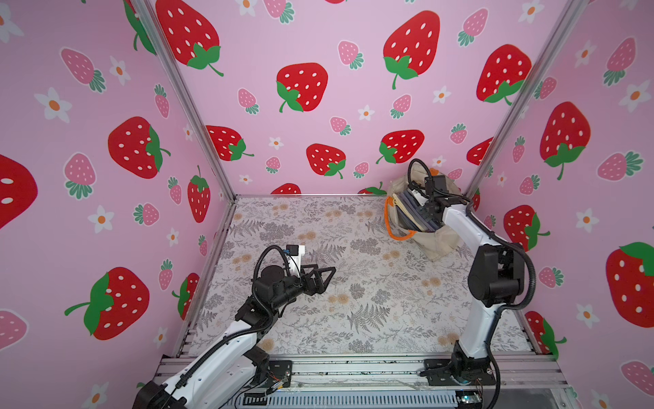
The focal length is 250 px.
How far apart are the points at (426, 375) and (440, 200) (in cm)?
52.4
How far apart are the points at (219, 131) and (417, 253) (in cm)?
95.4
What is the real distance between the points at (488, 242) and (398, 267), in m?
0.473
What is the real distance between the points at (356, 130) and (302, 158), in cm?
27.4
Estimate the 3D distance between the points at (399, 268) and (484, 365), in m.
0.408
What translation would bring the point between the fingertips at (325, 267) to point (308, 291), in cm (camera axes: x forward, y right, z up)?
-8.0, -4.6, -5.3
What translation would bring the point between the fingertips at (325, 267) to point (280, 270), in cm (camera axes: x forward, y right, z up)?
-14.9, -10.6, 2.0
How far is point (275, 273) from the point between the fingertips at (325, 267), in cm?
19.9
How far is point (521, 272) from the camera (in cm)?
53.1
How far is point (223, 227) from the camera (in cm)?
117.8
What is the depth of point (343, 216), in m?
1.163
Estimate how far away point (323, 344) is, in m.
0.815
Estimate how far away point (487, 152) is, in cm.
107.9
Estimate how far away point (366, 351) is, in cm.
79.9
